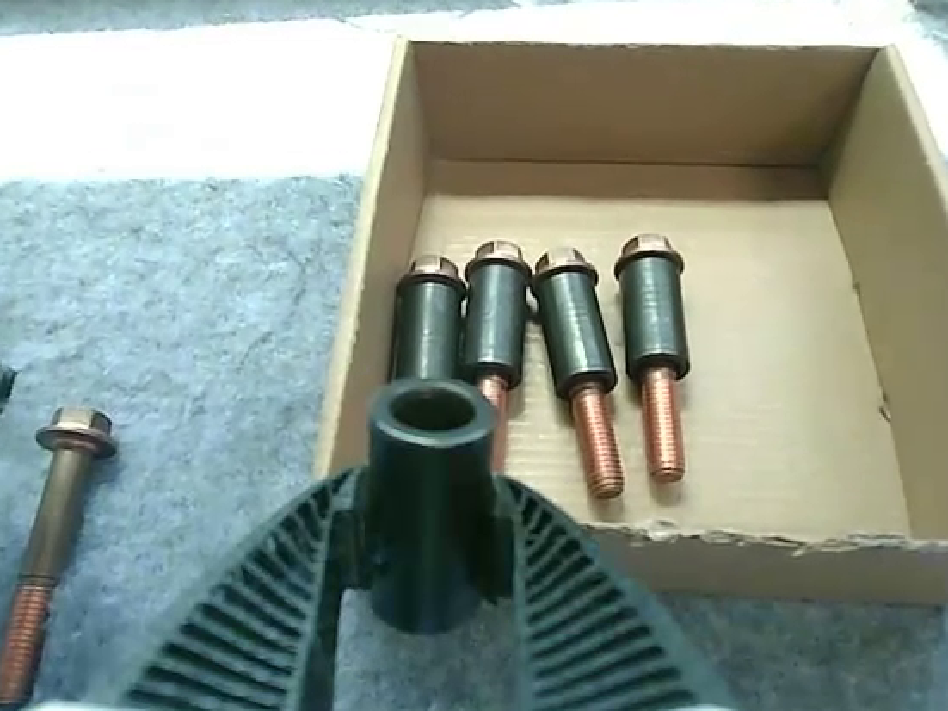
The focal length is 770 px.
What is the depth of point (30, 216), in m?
0.272
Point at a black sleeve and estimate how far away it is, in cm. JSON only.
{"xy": [429, 450], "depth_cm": 10.4}
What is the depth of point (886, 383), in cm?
22.2
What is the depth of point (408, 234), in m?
0.247
